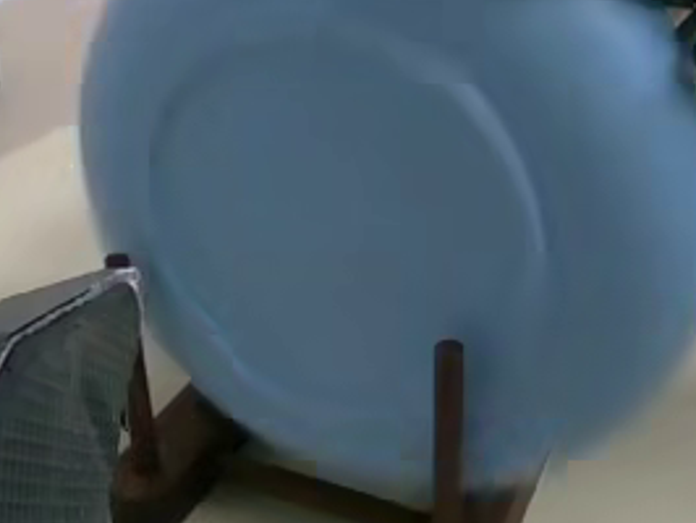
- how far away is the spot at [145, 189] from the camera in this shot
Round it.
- 28 cm
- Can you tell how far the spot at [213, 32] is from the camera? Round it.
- 24 cm
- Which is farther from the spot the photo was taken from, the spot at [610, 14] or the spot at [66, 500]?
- the spot at [610, 14]
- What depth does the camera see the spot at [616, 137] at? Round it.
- 22 cm
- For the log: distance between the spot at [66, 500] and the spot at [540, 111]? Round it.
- 16 cm
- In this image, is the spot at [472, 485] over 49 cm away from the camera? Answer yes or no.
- no
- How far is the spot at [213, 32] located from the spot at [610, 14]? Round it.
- 9 cm
